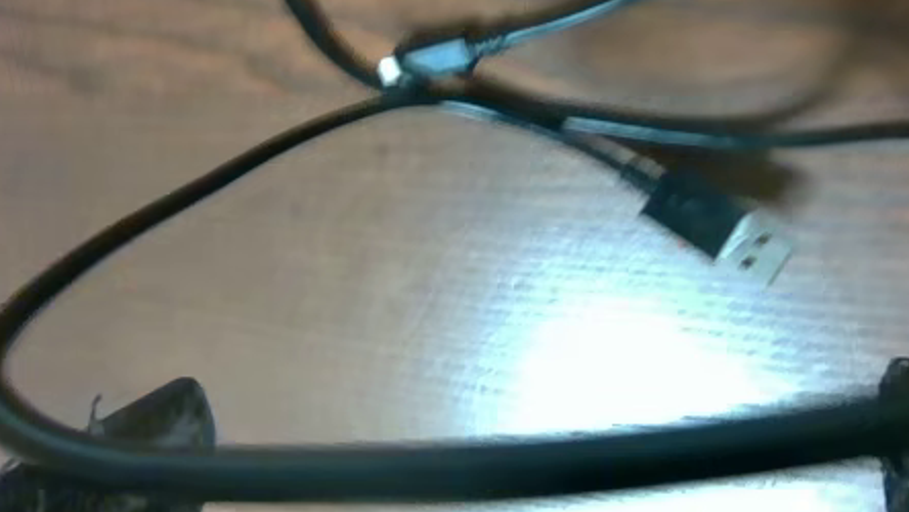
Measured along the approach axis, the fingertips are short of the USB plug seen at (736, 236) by 7.2 cm.
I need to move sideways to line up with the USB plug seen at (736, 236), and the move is 5.1 cm right.
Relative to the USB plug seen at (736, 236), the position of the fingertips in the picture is lower.
